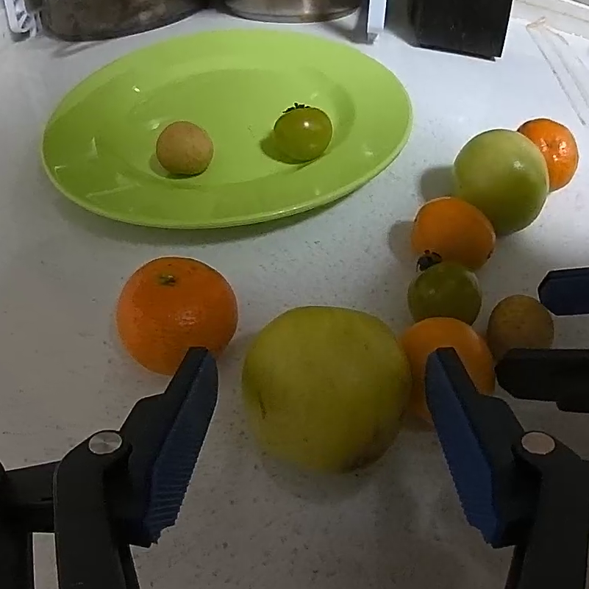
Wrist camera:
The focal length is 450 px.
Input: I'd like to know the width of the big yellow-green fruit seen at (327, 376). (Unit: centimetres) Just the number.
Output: 4.5
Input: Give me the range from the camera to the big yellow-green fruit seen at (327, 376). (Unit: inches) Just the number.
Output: 4.3
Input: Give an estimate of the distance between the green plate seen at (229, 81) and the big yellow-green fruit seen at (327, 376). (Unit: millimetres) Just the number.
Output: 249
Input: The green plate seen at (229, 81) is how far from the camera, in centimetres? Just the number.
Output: 30.0
